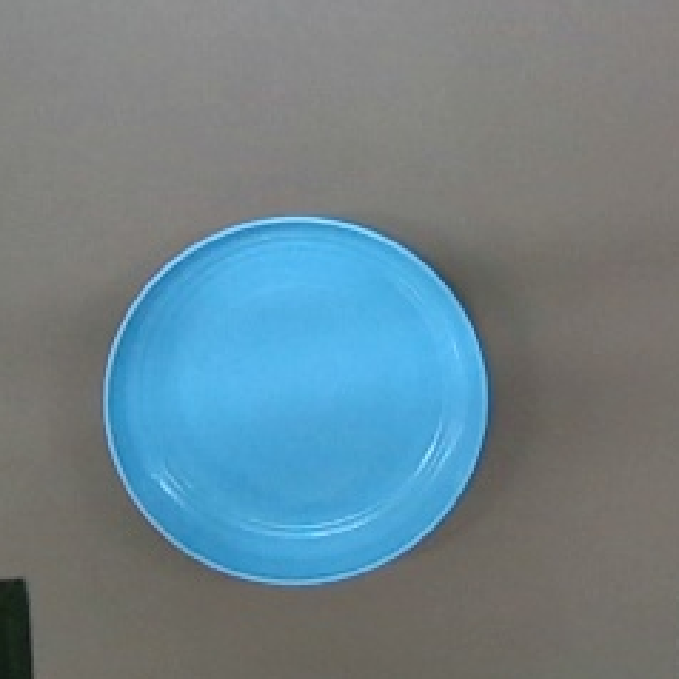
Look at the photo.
Width across the blue plate, please. (in cm) Answer: It's about 19.7 cm across.
How much distance separates the camera from the blue plate? (in cm) Answer: About 59.0 cm from the camera.
